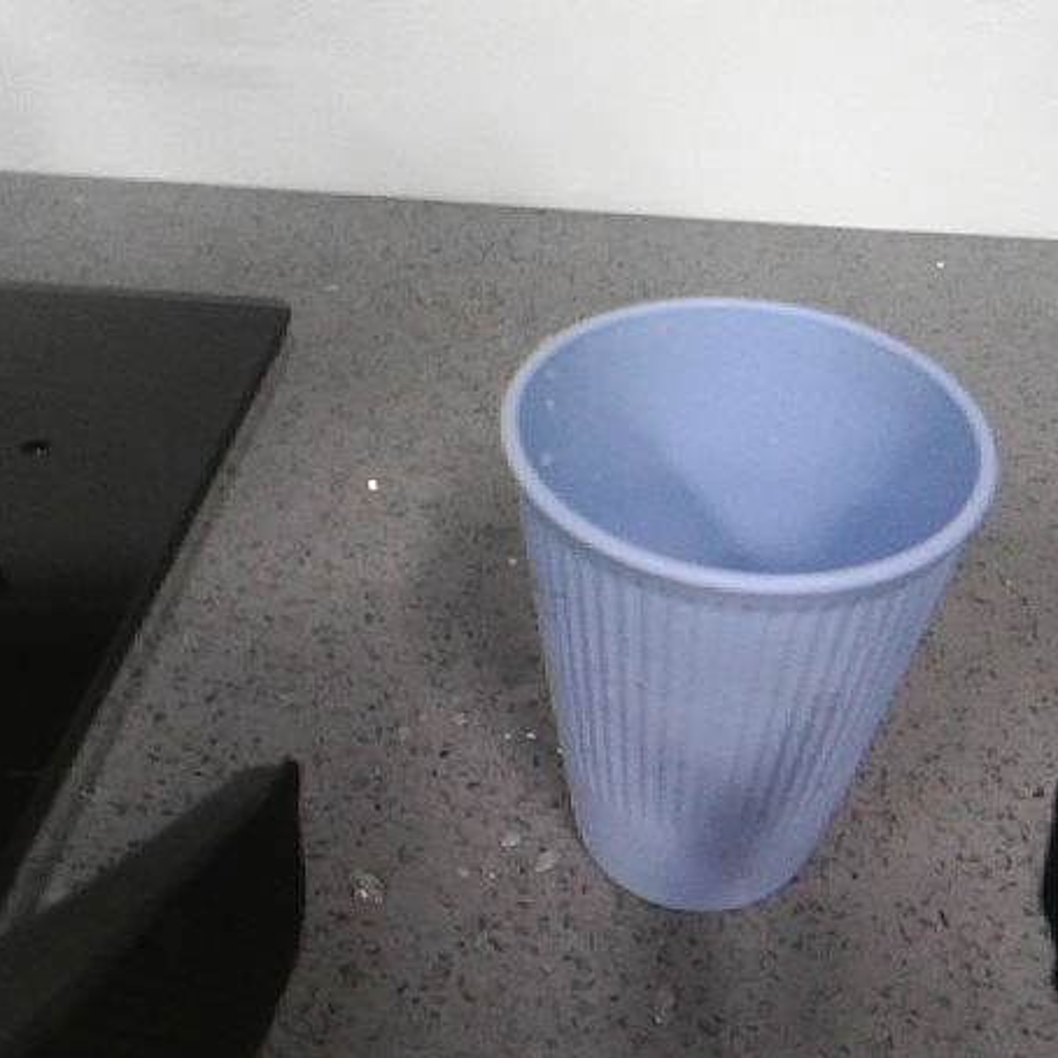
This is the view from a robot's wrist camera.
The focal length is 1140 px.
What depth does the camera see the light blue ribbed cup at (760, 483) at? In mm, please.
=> around 234 mm
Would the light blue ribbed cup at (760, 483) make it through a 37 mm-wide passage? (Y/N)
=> N
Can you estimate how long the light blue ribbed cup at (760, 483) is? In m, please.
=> around 0.107 m
